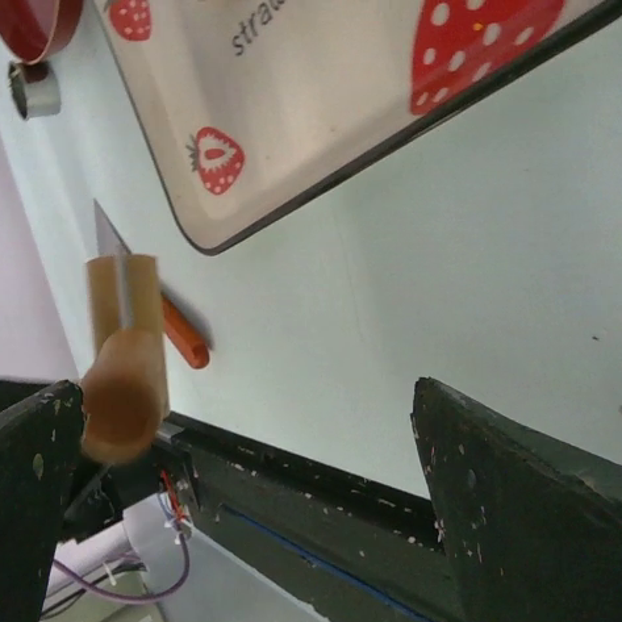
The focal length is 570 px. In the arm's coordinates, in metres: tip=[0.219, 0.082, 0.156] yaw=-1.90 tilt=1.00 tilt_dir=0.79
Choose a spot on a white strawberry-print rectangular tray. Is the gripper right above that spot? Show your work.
White strawberry-print rectangular tray: at (284, 88)
Where the gripper would land: (543, 257)
Error right in the image ≈ -0.159 m
Error up in the image ≈ 0.046 m
Image right, in the arm's axes = (cos(yaw), sin(yaw)) = (cos(-1.90), sin(-1.90)) = (-0.323, -0.946)
Image up, in the arm's axes = (-sin(yaw), cos(yaw)) = (0.946, -0.323)
Move = error right × image right + error up × image up = -0.159 × (-0.323, -0.946) + 0.046 × (0.946, -0.323) = (0.095, 0.136) m
New position = tip + move = (0.219, 0.082) + (0.095, 0.136) = (0.314, 0.218) m
Length of the move = √(0.095² + 0.136²) = 0.166 m
Lined up (within 0.02 m)? 0.166 ≥ 0.02, so no
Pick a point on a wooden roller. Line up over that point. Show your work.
Wooden roller: at (126, 406)
Where the gripper would land: (543, 257)
Error right in the image ≈ -0.045 m
Error up in the image ≈ -0.029 m
Image right, in the arm's axes = (cos(yaw), sin(yaw)) = (cos(-1.90), sin(-1.90)) = (-0.323, -0.946)
Image up, in the arm's axes = (-sin(yaw), cos(yaw)) = (0.946, -0.323)
Move = error right × image right + error up × image up = -0.045 × (-0.323, -0.946) + (-0.029) × (0.946, -0.323) = (-0.013, 0.052) m
New position = tip + move = (0.219, 0.082) + (-0.013, 0.052) = (0.206, 0.134) m
Length of the move = √((-0.013)² + 0.052²) = 0.054 m
Lined up before moving (within 0.02 m)? 0.054 ≥ 0.02, so no
